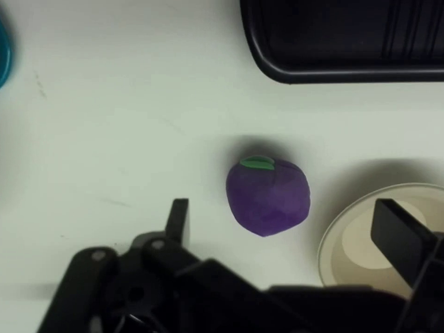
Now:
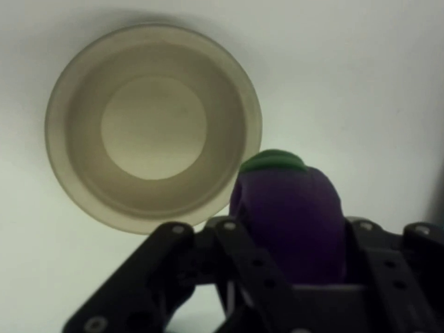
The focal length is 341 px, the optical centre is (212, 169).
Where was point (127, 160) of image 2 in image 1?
[355, 257]
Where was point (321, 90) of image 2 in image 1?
out of view
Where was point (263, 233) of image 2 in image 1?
moved
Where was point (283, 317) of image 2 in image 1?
on the gripper
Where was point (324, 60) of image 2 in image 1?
out of view
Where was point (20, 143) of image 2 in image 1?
[284, 245]
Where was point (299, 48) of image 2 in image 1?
out of view
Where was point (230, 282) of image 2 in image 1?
on the gripper
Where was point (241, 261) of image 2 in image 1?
on the gripper
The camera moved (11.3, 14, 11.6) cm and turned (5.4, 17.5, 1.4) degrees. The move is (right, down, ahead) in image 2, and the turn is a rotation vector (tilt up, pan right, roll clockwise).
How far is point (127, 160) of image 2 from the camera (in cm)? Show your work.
In image 1: (355, 257)
Lens distortion: small
Without the rotation = (355, 257) rotated by (-5.4, -17.5, -1.4) degrees = (248, 282)
Disparity in y = 282 - 160 = 122 px
Pixels from centre = 282 - 169 = 113 px
Depth = (focal length * move down - pixels from centre * move ahead) / disparity = (341 * 14 - 113 * 11.6) / 122 = (4774 - 1310.8) / 122 = 3463.2 / 122 = 28.4 cm
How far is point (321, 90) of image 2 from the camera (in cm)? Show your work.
In image 1: out of view, so can't triangulate
Estimated depth ~ 31.5 cm
